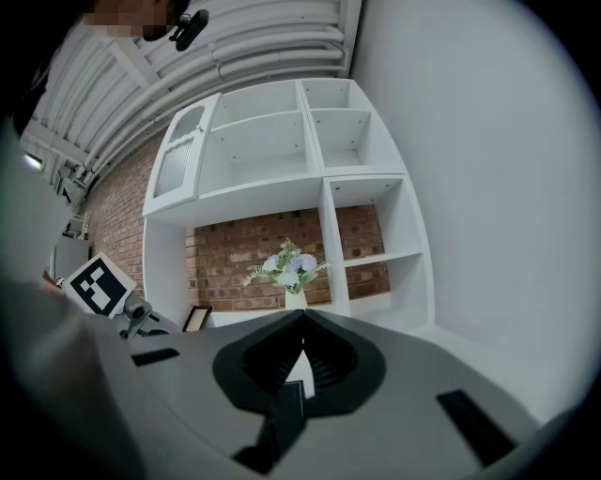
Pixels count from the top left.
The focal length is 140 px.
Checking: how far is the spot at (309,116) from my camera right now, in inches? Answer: about 16.6 inches
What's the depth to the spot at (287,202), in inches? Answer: about 20.6 inches
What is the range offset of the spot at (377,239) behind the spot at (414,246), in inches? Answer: about 10.6 inches
